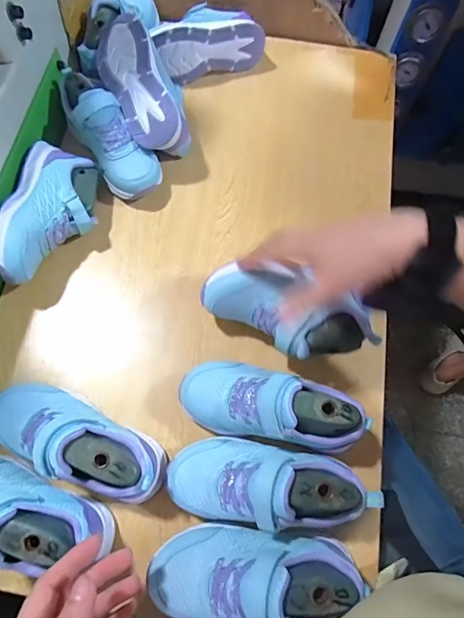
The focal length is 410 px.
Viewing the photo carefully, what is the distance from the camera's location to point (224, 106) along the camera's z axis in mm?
612

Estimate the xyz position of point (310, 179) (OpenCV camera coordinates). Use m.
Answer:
(0.109, -0.181, 0.573)

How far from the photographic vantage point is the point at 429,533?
0.449 m

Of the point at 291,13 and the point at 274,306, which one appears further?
the point at 291,13

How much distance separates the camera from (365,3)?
1.228 meters

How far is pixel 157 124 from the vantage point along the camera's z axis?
50.5cm

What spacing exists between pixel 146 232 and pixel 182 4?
41.4 centimetres

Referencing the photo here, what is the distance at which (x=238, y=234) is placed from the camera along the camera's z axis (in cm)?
53.4

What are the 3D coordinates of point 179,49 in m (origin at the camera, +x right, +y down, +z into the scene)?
(-0.074, -0.368, 0.576)

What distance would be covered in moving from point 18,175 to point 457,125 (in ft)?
3.827

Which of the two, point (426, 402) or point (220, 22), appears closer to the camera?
point (220, 22)

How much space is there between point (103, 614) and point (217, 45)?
67.9cm

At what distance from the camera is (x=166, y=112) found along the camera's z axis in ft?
1.648

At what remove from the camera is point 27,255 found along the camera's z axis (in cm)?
45.3

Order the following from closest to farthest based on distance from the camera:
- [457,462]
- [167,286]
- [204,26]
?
[167,286]
[204,26]
[457,462]

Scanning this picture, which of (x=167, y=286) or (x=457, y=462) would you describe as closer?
(x=167, y=286)

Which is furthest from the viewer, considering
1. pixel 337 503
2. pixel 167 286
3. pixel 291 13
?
pixel 291 13

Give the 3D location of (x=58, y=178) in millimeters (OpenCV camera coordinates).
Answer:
(-209, -157, 489)

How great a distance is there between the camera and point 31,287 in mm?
498

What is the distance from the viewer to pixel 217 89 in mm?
626

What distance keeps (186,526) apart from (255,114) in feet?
1.826

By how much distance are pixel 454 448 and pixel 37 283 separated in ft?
3.907

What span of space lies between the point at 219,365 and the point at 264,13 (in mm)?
573
